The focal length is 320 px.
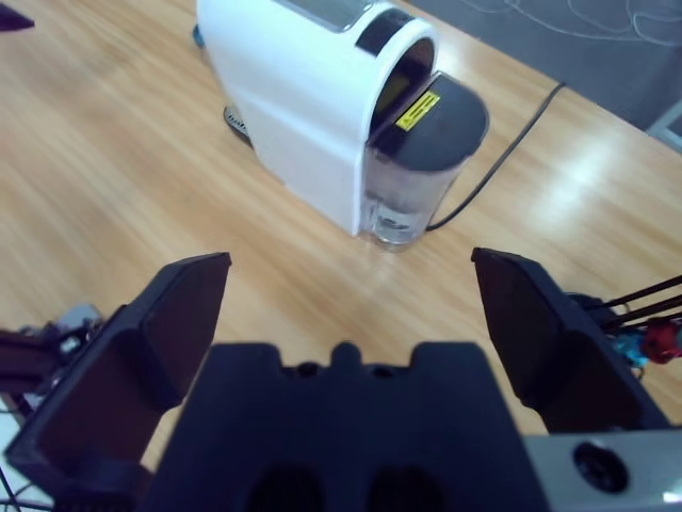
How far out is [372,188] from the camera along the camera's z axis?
298mm

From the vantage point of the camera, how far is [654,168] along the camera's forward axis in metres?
0.444

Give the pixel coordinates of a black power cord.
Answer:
[505, 154]

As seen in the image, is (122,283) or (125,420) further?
(122,283)

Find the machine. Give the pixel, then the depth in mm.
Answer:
(310, 90), 247 mm

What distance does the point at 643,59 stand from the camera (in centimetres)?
157.2

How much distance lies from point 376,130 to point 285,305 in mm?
219

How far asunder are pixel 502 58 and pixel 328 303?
0.494m

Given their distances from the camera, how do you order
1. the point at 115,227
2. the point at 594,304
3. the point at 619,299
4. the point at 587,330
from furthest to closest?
1. the point at 115,227
2. the point at 594,304
3. the point at 619,299
4. the point at 587,330

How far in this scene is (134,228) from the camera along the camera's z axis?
407mm

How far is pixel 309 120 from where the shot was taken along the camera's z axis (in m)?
0.272

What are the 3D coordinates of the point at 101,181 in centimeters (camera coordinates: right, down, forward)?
(-34.1, -12.2, 43.2)

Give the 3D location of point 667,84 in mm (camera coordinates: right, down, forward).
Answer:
(1607, -939, 1515)

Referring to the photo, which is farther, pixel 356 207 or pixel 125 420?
pixel 356 207

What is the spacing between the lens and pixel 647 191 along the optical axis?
0.431 m

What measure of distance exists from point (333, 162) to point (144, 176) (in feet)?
0.996

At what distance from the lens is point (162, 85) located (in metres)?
0.491

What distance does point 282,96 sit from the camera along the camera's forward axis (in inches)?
10.81

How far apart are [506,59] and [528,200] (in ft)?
0.874
